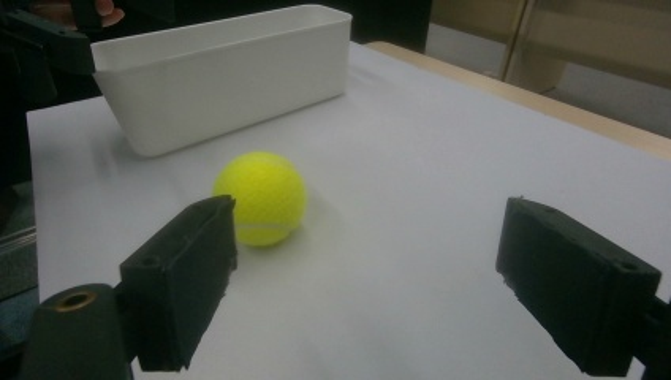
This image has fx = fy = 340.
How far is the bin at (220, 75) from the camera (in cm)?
36.1
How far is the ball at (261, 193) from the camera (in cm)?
23.4
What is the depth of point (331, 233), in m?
0.267
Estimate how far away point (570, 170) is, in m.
0.323
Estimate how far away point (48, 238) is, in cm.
26.9
